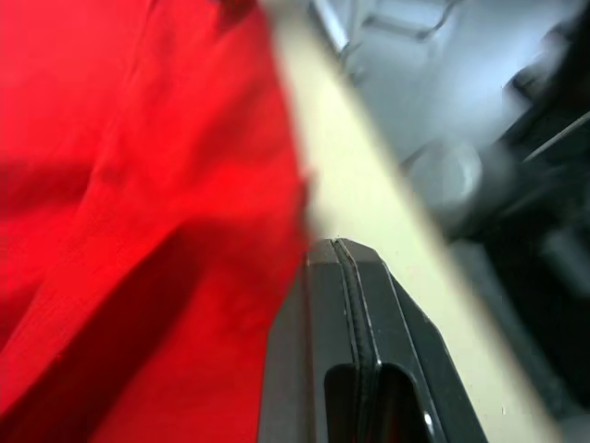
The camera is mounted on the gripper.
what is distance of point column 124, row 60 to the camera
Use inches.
7.5 inches

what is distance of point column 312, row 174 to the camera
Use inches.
6.0 inches

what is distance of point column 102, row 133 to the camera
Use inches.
6.1 inches

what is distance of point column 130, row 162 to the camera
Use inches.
5.6 inches

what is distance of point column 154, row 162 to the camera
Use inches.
5.6 inches

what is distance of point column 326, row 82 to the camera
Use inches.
7.6 inches

